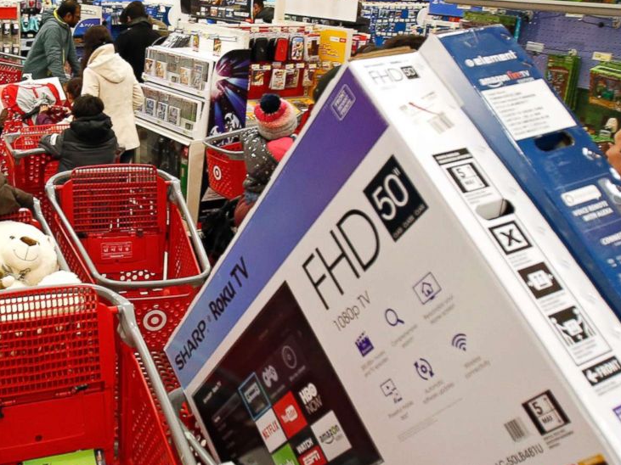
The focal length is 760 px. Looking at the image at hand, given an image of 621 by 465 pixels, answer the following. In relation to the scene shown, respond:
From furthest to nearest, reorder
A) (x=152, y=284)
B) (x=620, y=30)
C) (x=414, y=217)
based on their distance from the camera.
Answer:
(x=620, y=30), (x=152, y=284), (x=414, y=217)

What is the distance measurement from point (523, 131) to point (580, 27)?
144 inches

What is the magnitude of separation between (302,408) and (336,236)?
0.36 meters

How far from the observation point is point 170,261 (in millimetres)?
3748

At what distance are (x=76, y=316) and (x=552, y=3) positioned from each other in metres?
3.08

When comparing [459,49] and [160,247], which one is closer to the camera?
[459,49]

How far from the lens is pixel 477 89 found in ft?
4.24

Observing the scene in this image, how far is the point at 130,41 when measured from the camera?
753cm

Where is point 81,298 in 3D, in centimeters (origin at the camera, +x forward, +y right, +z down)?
(228, -71, 20)

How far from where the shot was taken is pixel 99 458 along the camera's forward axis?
2316mm

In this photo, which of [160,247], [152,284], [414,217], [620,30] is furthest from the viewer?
[620,30]

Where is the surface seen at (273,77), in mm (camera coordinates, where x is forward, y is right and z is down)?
(5879, -294, -1209)

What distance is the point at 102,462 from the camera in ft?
7.61

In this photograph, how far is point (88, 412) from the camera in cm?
232

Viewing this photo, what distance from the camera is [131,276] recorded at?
3667 millimetres

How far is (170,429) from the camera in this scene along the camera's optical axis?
1.88 meters

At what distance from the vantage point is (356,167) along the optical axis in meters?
1.28

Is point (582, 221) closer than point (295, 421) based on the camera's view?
Yes

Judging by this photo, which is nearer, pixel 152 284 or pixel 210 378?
pixel 210 378

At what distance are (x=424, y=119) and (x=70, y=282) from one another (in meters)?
1.87

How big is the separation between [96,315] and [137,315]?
74 centimetres

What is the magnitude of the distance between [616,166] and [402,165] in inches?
88.7

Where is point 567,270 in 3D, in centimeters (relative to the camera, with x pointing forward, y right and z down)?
(115, 37, 5)
